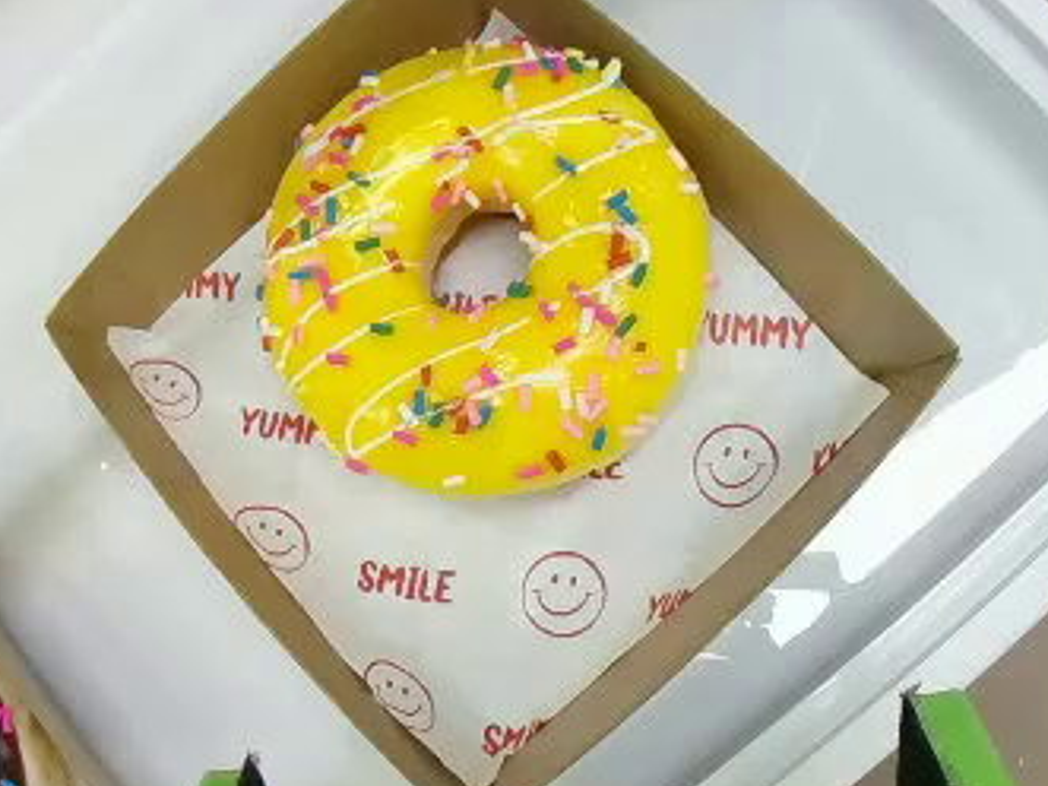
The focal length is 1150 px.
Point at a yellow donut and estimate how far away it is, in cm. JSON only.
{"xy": [527, 391], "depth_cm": 21.2}
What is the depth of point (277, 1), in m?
0.268
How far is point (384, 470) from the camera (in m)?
0.223
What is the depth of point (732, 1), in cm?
24.3
